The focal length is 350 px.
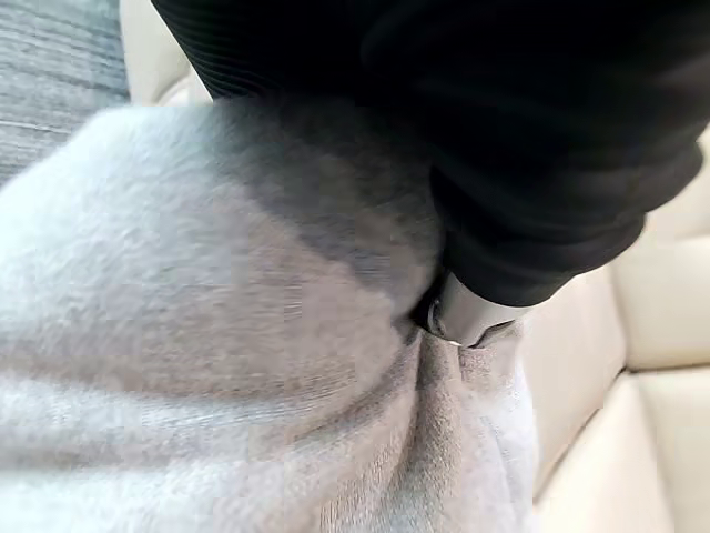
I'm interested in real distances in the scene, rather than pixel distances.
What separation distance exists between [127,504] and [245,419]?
2.6 cm

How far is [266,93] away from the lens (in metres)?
0.08

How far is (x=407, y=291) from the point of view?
0.08m

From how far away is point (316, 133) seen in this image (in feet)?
0.26

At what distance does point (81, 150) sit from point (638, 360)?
102.6 cm

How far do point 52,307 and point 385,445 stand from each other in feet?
0.25

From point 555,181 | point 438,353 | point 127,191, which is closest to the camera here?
point 555,181

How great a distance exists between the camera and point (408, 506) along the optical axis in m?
0.09

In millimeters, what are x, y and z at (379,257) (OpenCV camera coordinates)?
(4, -6, 75)

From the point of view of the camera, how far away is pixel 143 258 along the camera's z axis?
0.07 m

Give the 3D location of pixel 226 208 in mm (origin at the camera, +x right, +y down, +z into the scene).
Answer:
(-30, -17, 76)

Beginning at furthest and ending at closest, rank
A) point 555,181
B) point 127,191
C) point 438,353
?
1. point 438,353
2. point 127,191
3. point 555,181

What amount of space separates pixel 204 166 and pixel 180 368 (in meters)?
0.04

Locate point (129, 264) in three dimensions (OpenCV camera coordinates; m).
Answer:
(-0.047, -0.004, 0.069)

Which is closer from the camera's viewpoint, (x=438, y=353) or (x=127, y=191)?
(x=127, y=191)

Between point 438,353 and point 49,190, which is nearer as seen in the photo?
point 49,190

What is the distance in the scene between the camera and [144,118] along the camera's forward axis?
7.3 centimetres

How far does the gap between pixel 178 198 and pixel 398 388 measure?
6.7 centimetres

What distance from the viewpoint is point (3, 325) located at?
6.2 centimetres

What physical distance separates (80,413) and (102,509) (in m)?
0.02

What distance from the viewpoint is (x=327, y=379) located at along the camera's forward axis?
2.93 inches

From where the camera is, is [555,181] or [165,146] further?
[165,146]

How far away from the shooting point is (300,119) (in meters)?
0.08
